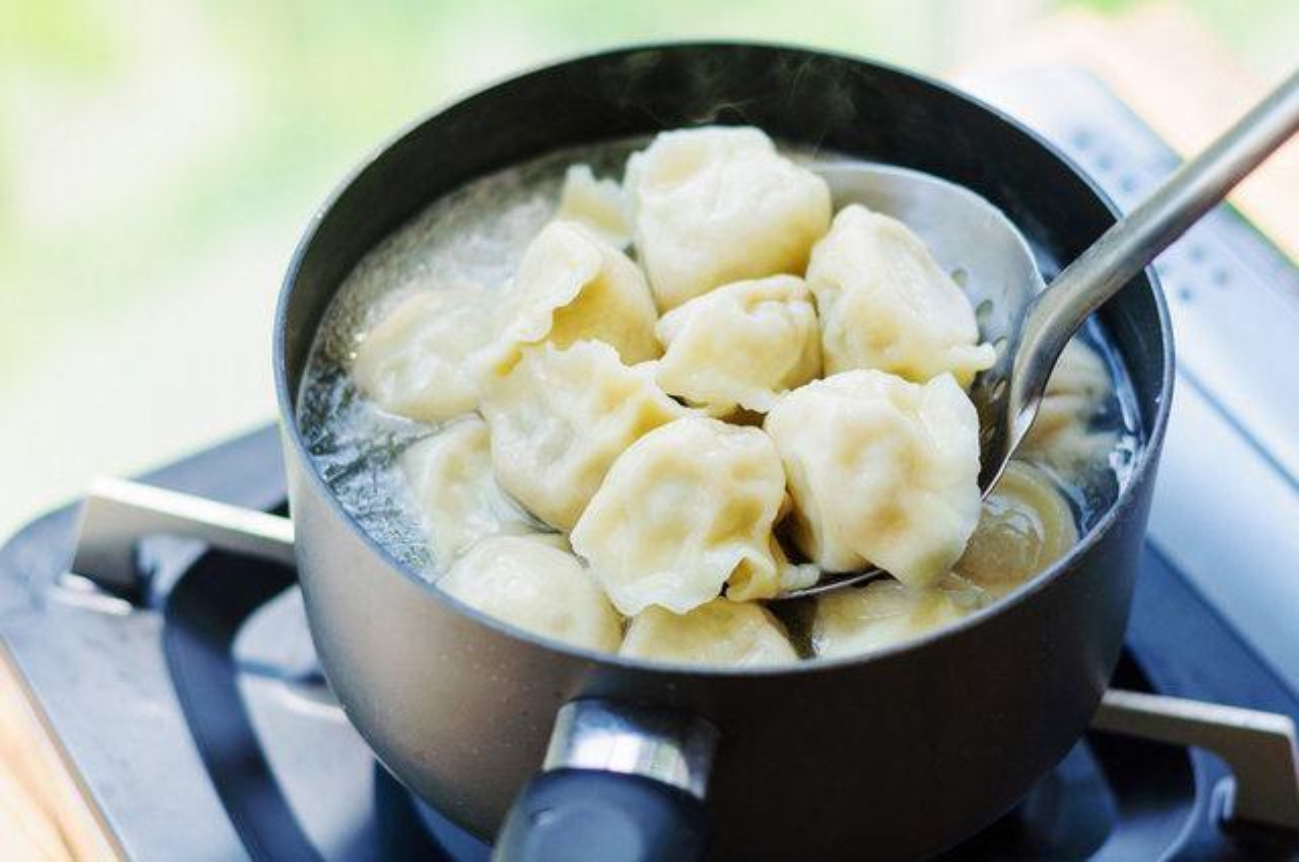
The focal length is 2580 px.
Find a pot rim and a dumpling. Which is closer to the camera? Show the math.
Pot rim: at (674, 666), depth: about 47.4 cm
Dumpling: at (879, 471), depth: about 54.2 cm
Comparison: 47.4 < 54.2
Answer: pot rim
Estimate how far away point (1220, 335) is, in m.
0.67
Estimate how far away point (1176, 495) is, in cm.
64.5
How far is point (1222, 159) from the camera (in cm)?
52.5
